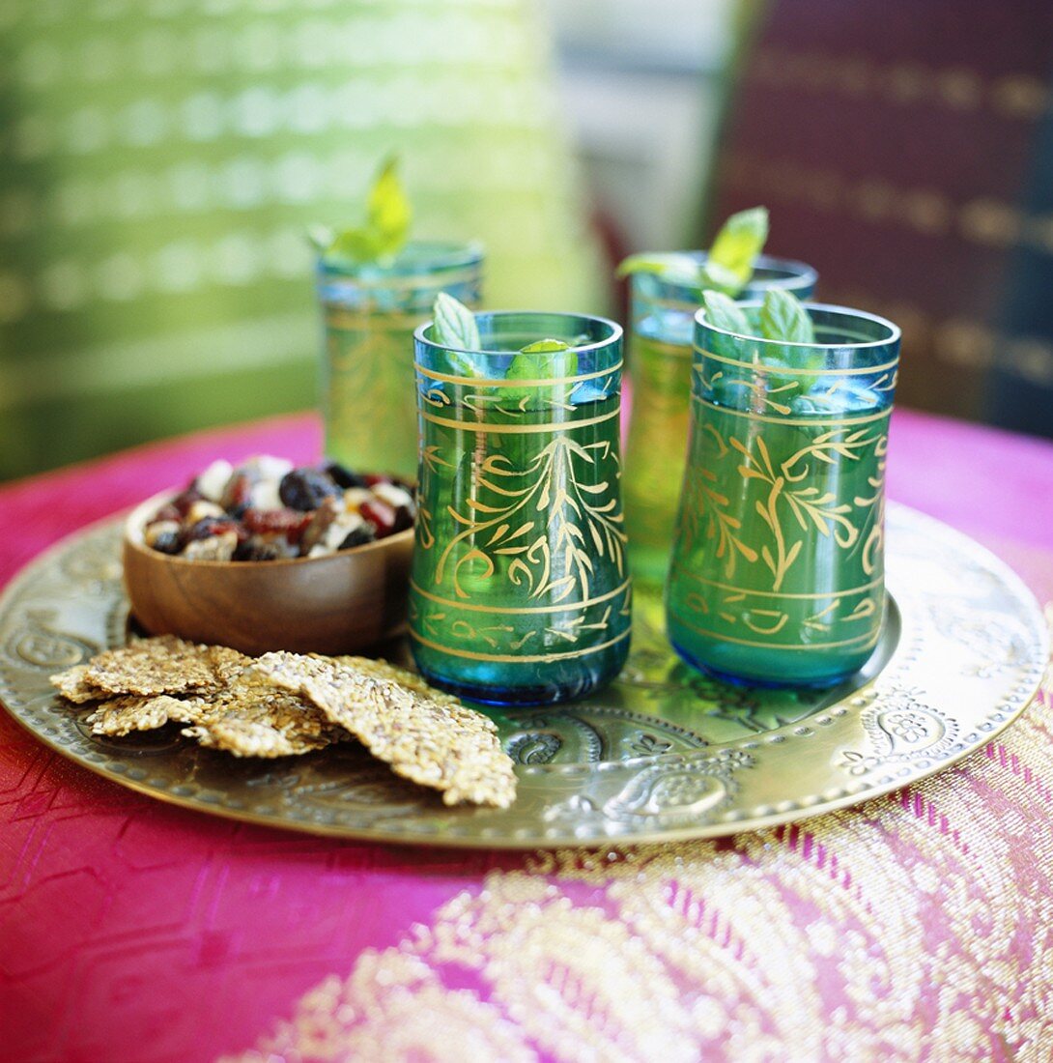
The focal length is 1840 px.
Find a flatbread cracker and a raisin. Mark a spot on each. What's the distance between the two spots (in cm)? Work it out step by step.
Flatbread cracker: at (404, 729), depth: about 47.7 cm
Raisin: at (277, 522), depth: about 54.1 cm
Difference in the image plane: about 6.8 cm
Depth difference = 54.1 - 47.7 = 6.4 cm
Distance = sqrt(difference in the image plane^2 + depth difference^2) = sqrt(6.8^2 + 6.4^2) = 9.3 cm
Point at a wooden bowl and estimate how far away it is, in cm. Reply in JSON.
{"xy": [269, 595], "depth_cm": 52.1}
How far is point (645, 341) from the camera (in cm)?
59.0
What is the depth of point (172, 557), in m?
0.530
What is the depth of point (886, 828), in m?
0.475
